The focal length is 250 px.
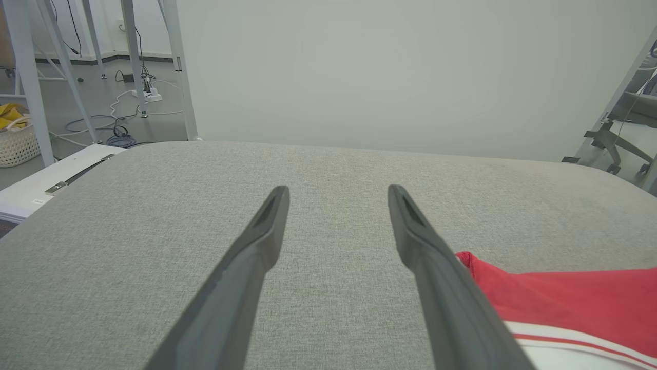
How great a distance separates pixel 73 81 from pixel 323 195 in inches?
52.68

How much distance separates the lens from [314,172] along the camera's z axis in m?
0.377

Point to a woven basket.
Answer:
(18, 149)

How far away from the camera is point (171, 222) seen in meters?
0.272

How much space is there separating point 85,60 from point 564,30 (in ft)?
11.356

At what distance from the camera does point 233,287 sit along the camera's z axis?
0.212 ft

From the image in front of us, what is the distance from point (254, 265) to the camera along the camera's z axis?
0.072 meters

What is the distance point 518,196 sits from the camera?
14.87 inches

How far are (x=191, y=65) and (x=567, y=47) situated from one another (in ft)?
3.104

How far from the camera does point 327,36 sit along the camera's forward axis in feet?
1.910

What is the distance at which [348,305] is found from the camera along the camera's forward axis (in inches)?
8.38

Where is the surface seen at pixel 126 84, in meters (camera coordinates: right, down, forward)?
(-1.611, -0.731, 1.943)

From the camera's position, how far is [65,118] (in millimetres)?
1329

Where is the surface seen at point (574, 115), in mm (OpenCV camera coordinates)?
(723, -177, 701)

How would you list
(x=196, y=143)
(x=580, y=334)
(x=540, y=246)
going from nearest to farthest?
(x=580, y=334), (x=540, y=246), (x=196, y=143)

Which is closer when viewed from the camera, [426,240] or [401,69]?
[426,240]

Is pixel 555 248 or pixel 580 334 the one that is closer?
pixel 580 334

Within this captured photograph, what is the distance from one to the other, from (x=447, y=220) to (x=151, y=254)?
33.0 centimetres
